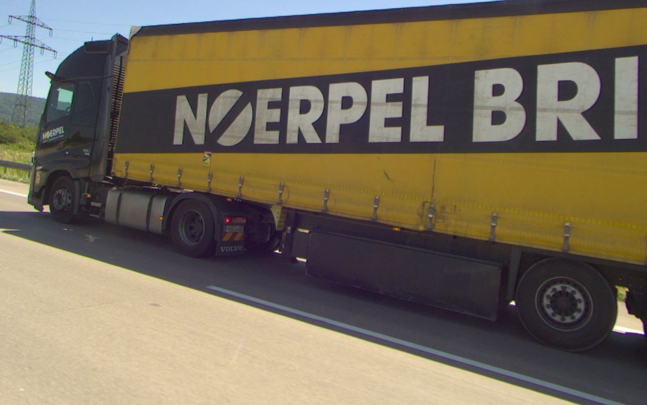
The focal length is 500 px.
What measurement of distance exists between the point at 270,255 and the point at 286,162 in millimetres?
1523

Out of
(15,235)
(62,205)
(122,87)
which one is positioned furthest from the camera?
(62,205)

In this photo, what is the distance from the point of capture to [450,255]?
22.9 feet

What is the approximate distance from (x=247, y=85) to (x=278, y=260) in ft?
9.19

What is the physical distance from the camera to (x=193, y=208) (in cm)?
868

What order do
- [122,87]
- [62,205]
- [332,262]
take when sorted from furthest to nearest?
1. [62,205]
2. [122,87]
3. [332,262]

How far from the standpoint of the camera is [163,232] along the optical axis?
29.5 ft

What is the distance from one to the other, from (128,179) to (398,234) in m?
5.30

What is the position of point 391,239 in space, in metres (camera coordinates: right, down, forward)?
(0.98, 0.52, 7.41)

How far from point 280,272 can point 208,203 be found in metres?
1.95

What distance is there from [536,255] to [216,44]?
590 cm

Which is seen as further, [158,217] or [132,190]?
[132,190]

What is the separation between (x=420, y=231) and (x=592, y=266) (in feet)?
6.85

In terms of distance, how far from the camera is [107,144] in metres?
9.78

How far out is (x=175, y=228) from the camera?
348 inches

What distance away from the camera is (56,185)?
34.5 feet

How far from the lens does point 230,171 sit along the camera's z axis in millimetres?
8174

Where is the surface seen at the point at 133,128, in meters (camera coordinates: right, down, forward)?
(-3.64, -1.36, 9.49)

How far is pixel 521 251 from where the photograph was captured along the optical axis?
655 centimetres

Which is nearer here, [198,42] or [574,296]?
[574,296]

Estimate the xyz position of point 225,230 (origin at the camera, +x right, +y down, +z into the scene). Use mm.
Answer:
(-1669, 451, 8508)

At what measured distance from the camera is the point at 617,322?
568cm

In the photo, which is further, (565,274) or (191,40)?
(191,40)
